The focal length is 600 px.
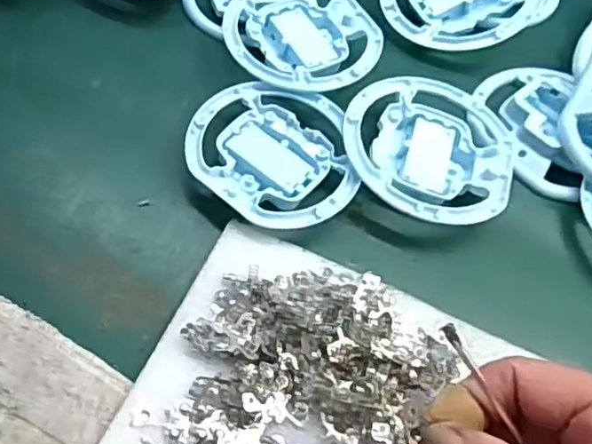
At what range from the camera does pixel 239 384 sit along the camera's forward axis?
0.30 m

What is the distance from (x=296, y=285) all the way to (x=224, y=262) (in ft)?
0.14

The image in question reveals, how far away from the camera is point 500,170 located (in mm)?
403

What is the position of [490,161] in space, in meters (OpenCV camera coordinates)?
(0.113, -0.038, 0.407)

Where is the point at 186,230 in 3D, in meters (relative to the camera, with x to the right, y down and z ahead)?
(-0.067, 0.005, 0.358)

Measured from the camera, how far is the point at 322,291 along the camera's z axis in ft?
1.09

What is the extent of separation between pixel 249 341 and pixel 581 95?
0.858 ft

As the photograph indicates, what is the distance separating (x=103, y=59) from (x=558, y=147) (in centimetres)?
30.7

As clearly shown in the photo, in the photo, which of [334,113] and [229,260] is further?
[334,113]

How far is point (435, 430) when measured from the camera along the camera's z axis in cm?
25.0

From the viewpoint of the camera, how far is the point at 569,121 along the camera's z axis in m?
0.42

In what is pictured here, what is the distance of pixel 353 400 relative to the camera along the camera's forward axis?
30.4 cm

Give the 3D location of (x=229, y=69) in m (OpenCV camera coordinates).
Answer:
(-0.049, -0.107, 0.421)

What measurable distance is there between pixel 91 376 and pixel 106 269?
0.07 m

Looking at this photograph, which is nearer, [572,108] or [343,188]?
[343,188]

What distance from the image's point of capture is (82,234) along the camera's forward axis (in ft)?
1.14

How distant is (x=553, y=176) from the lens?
1.388 feet

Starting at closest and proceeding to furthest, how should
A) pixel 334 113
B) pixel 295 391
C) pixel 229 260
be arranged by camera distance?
pixel 295 391 < pixel 229 260 < pixel 334 113

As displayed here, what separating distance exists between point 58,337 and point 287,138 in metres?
0.19

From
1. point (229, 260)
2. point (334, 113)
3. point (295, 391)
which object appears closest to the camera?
point (295, 391)

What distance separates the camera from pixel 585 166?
1.347 feet

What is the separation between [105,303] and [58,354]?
0.131 ft

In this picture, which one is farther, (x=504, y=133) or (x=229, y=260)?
(x=504, y=133)
